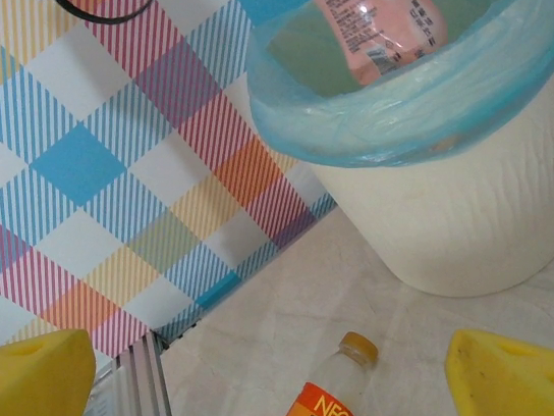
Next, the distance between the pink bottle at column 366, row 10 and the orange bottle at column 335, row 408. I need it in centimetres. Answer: About 35.0cm, straight-line.
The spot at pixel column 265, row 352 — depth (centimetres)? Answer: I'd say 54.2cm.
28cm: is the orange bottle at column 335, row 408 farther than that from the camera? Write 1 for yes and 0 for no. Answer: 1
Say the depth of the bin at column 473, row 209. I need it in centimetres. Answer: Depth: 33.5cm.
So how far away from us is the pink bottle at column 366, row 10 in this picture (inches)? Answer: Estimated at 10.4in.
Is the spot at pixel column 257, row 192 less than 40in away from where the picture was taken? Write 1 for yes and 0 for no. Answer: 1
